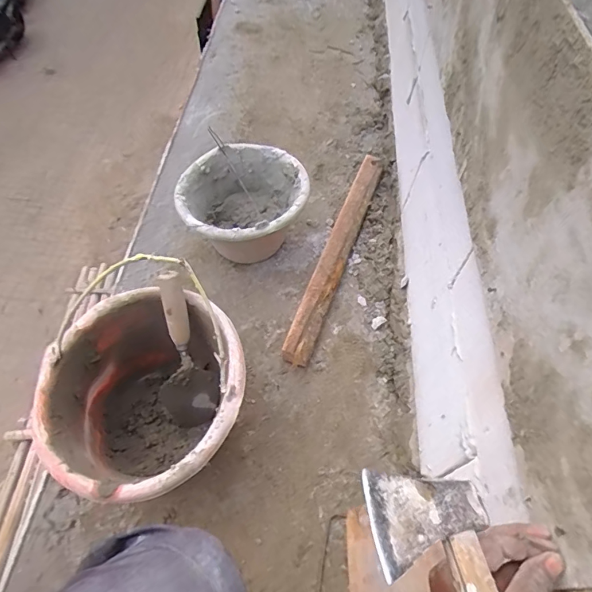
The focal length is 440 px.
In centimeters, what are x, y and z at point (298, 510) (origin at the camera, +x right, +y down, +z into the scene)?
(0.4, 34.1, 70.2)

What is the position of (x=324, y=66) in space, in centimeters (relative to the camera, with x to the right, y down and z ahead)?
(9.3, -73.4, 141.1)

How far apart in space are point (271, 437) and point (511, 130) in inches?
23.08

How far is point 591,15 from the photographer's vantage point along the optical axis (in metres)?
0.500

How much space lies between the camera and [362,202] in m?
1.047

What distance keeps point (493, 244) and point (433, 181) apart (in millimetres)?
323

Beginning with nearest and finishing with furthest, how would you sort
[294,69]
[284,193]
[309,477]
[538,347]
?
[538,347] → [309,477] → [284,193] → [294,69]

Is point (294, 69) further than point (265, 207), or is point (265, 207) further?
point (294, 69)

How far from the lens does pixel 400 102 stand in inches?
44.19

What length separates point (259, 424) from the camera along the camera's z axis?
0.778 m

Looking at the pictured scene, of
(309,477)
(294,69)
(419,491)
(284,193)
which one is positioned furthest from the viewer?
(294,69)

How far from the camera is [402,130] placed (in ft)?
3.535

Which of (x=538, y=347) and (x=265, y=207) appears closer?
(x=538, y=347)

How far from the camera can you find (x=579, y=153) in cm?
36.4

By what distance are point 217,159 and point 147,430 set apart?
547 mm

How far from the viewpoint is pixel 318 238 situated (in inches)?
40.00

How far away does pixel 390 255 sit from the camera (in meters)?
0.977

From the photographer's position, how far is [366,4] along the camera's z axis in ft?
5.377

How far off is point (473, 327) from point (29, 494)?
0.681 meters

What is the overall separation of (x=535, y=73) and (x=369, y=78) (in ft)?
3.414

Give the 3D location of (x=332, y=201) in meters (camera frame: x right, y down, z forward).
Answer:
(0.090, -0.234, 1.086)

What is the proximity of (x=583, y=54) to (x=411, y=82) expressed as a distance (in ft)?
2.354
